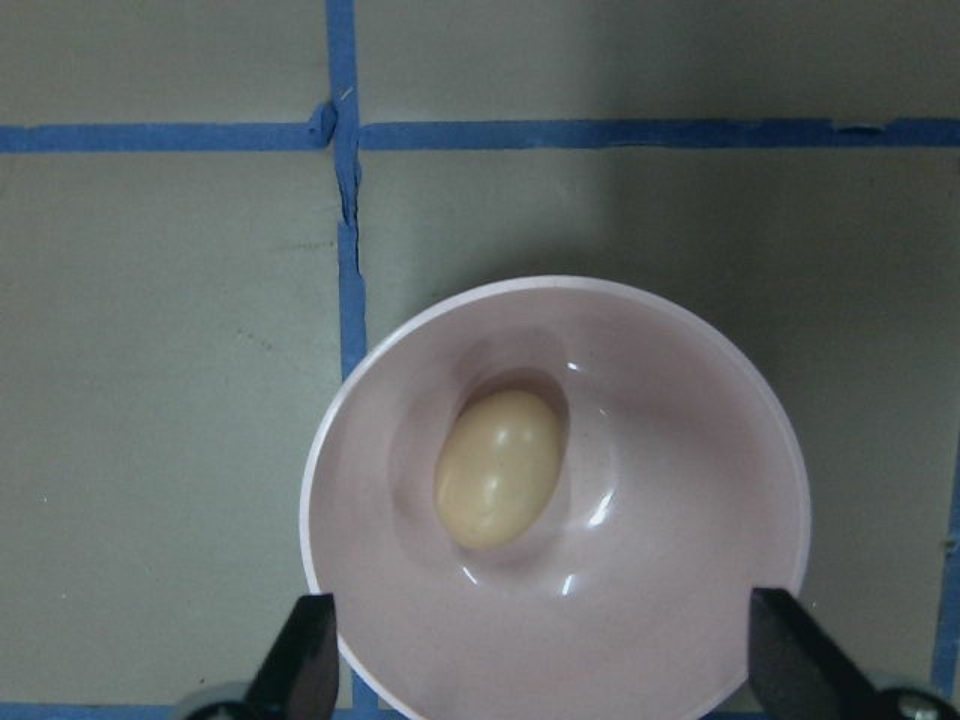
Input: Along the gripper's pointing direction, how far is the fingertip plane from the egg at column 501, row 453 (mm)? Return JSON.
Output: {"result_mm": 85}
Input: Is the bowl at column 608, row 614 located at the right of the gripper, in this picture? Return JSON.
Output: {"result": true}
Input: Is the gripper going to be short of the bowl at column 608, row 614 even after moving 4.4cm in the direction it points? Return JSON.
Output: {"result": true}
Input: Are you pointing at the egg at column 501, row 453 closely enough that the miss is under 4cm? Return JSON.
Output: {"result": true}
